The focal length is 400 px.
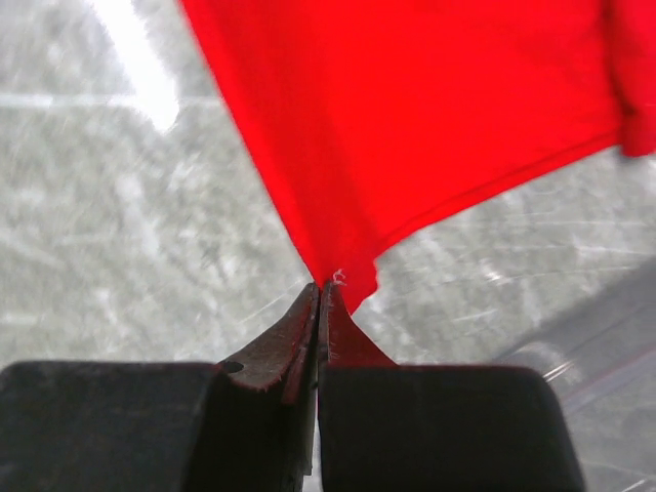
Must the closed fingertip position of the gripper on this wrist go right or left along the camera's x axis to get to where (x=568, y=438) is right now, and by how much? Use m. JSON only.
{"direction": "right", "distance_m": 0.024}

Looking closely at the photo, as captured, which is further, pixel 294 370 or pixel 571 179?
pixel 571 179

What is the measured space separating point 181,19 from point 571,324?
29.3 centimetres

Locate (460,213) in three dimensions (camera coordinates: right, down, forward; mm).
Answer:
(74, -18, 240)

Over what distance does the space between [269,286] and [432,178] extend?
0.378 ft

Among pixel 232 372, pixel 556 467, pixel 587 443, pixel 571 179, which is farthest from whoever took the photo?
pixel 587 443

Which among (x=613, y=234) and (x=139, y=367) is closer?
(x=139, y=367)

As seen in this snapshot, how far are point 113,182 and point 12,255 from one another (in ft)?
0.247

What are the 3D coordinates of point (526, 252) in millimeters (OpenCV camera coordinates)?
(118, 6, 248)

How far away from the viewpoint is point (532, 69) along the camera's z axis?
0.713ft

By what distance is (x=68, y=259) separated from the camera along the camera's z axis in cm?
23.4

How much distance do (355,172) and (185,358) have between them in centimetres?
15.6

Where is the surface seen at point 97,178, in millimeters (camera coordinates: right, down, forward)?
(-134, -36, 225)

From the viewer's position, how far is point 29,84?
212mm

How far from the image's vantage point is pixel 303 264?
0.794 ft

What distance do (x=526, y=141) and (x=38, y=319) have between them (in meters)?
0.307

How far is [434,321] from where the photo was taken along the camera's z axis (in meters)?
0.254

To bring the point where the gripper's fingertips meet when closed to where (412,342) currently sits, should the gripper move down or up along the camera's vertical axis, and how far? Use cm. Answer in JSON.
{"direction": "down", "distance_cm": 4.5}

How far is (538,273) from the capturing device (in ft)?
0.824

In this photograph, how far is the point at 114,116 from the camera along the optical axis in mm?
218

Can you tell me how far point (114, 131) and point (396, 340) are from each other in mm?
205

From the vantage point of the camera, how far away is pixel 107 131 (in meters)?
0.219

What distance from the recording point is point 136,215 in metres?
0.230

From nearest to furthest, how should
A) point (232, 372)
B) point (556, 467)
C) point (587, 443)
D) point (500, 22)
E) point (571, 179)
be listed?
point (556, 467) → point (232, 372) → point (500, 22) → point (571, 179) → point (587, 443)

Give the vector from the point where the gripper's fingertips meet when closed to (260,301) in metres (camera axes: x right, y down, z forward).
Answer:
(-0.040, 0.017, 0.097)

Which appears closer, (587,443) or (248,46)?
(248,46)

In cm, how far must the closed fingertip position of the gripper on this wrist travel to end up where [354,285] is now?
9.6
